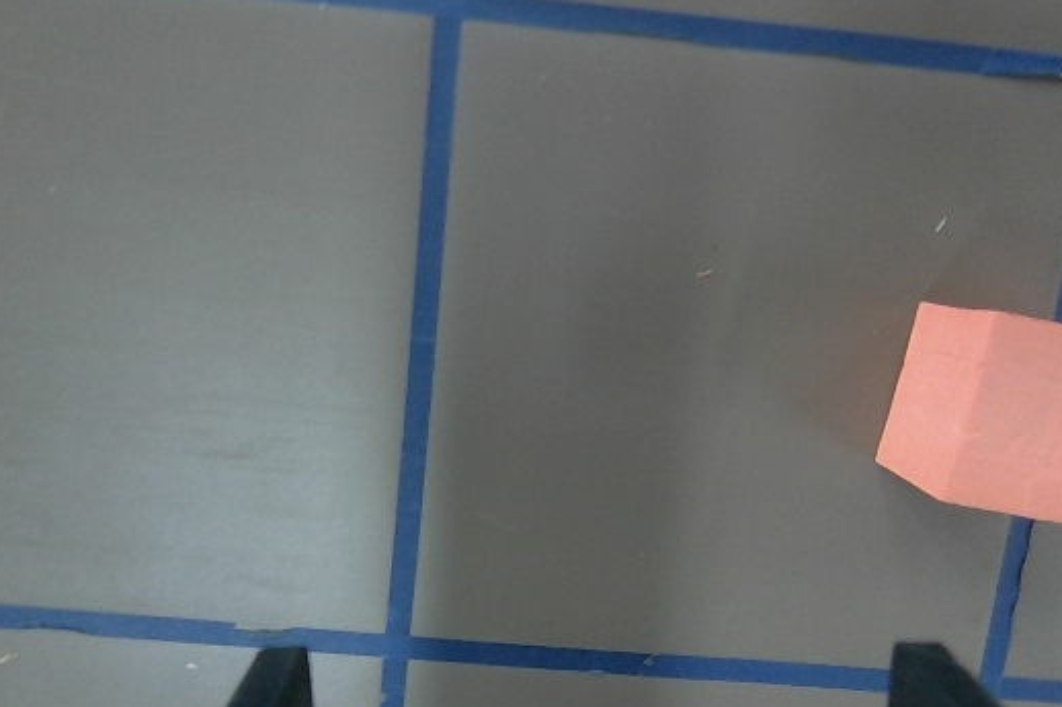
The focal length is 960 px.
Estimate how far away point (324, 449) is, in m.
0.364
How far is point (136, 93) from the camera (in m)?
0.339
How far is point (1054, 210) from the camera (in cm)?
35.4
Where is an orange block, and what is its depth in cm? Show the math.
Location: (1019, 414)
Edges: (1000, 510), (1039, 319)
Size in the image = sqrt((1039 - 1000)**2 + (510 - 319)**2) = 195 px
True size ~ 6.3 cm
Distance from the camera = focal length * true size / size in the image = 960 * 6.3 / 195 = 31.0 cm
